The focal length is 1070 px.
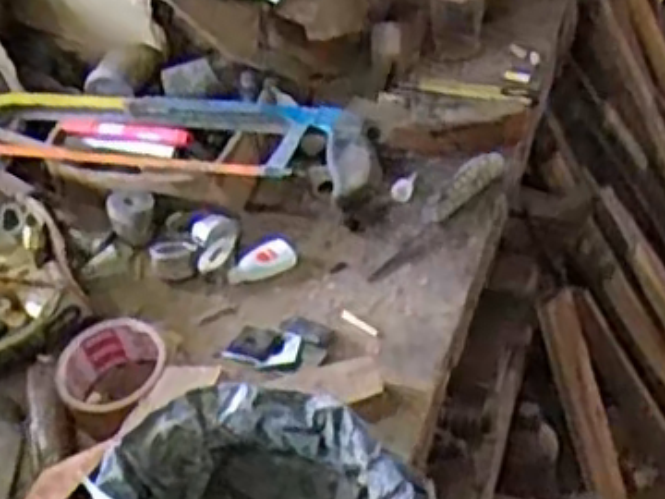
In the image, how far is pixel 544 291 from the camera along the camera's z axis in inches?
56.92

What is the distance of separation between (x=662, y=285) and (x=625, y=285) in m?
0.076

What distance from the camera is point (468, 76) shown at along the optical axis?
1.171 metres

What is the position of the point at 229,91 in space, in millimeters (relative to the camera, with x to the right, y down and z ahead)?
(-102, -158, 1070)

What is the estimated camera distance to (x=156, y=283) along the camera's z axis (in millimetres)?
961

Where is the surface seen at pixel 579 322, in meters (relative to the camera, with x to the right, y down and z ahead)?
(0.341, 0.101, 1.462)

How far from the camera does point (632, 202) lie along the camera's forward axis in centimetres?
156.4

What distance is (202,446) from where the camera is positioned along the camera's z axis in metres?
0.444

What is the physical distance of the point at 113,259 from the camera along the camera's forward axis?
3.228 ft

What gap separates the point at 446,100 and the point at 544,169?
1.358 ft

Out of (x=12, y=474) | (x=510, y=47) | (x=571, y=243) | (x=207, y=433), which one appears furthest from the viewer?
(x=571, y=243)

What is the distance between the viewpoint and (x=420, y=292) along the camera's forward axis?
3.023 feet

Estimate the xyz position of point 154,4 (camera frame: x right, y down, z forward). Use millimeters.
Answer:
(-175, -241, 1058)

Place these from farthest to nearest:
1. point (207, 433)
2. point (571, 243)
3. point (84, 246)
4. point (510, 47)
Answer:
point (571, 243) > point (510, 47) > point (84, 246) > point (207, 433)

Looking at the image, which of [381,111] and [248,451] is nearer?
[248,451]

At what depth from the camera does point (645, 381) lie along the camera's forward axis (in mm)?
1531

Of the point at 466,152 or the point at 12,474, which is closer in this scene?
the point at 12,474

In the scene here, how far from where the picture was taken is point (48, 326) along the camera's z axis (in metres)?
0.884

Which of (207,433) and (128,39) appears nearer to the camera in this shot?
(207,433)

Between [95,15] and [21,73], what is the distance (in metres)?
0.139

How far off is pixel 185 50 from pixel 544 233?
24.27 inches

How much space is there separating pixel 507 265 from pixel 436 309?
53.6 cm

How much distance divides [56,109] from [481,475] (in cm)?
63.2
